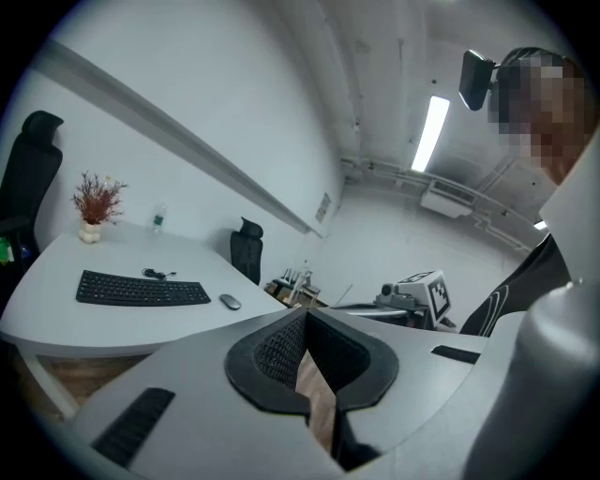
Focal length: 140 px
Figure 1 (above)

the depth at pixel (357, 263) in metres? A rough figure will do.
2.9 m.
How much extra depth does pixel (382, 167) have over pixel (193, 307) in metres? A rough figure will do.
2.1 m.
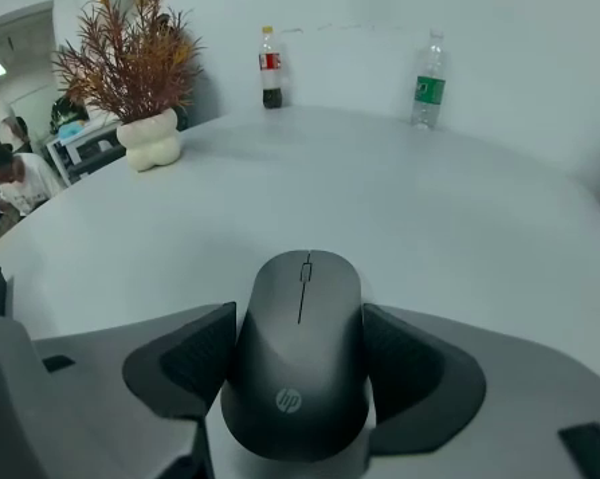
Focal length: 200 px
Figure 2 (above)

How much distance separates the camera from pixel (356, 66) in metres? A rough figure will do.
0.4 m.
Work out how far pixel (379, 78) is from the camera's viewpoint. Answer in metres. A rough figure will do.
0.4 m.
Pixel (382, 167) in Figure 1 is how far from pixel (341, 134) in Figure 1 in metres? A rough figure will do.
1.1 m.
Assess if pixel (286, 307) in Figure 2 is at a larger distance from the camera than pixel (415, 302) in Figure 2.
No.
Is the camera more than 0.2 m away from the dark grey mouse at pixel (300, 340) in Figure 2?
No.
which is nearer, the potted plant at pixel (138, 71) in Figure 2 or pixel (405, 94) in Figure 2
The potted plant at pixel (138, 71) in Figure 2.
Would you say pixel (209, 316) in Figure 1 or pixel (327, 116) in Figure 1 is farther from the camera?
Pixel (327, 116) in Figure 1.
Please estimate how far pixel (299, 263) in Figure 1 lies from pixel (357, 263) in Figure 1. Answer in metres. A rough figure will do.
1.2 m.
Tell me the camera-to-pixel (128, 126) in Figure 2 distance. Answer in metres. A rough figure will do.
0.2 m.
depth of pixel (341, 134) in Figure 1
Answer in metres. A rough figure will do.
2.1 m.
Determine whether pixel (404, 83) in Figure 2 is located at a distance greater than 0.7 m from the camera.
No.
